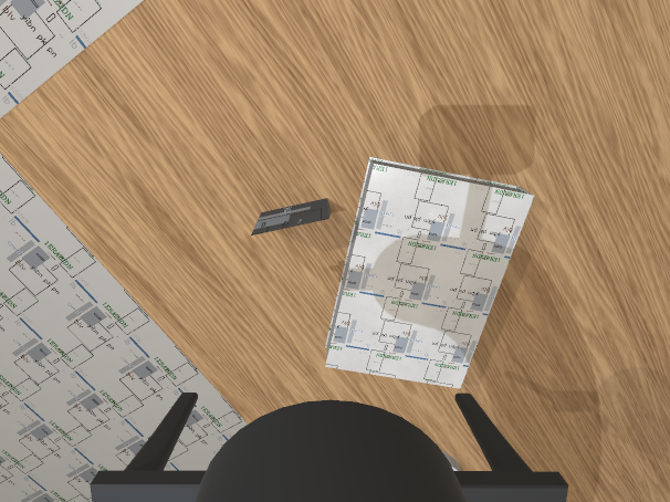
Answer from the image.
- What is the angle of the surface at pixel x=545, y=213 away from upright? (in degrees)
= 90
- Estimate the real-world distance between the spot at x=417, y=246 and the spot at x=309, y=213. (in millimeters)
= 97
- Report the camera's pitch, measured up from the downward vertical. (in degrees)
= 22
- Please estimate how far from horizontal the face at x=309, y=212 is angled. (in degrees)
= 90
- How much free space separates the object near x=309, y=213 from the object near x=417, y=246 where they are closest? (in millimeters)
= 22
